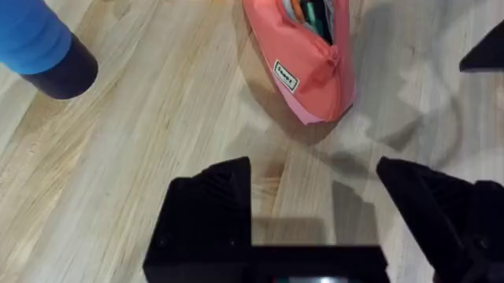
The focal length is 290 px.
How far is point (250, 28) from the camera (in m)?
0.383
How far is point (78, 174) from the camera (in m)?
0.323
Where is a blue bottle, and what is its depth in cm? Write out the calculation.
Position in the image: (39, 43)
Edge pixels: (14, 71), (65, 25)
Size in the image = sqrt((65 - 14)^2 + (71 - 25)^2) = 69 px
Actual size ≈ 7.0 cm
Depth = focal length * actual size / size in the image = 290 * 7.0 / 69 = 29.4 cm
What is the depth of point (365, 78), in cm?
35.9
